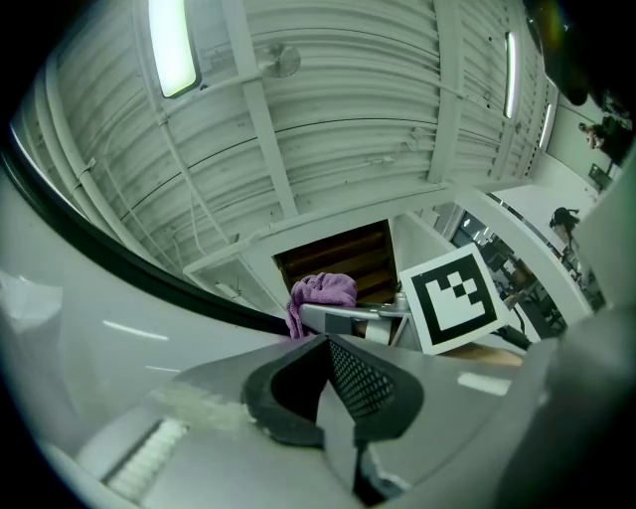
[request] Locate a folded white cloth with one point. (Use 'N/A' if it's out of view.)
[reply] N/A
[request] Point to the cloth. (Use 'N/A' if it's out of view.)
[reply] (323, 293)
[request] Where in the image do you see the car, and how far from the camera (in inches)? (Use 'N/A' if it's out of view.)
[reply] N/A
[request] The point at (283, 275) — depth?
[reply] ~57.4 in
